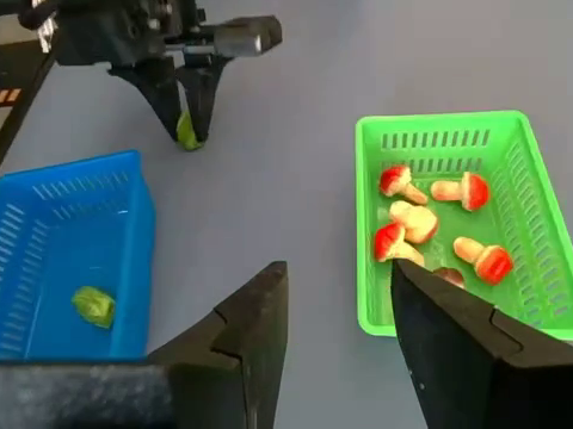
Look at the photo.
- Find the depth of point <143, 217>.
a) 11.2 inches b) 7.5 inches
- a) 11.2 inches
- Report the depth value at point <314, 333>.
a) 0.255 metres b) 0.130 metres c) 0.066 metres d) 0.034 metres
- a) 0.255 metres
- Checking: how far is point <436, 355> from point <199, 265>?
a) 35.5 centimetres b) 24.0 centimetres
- b) 24.0 centimetres
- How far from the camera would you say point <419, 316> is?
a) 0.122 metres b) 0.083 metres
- b) 0.083 metres
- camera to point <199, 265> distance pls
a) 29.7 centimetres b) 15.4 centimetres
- a) 29.7 centimetres
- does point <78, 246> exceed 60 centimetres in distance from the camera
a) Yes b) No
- b) No
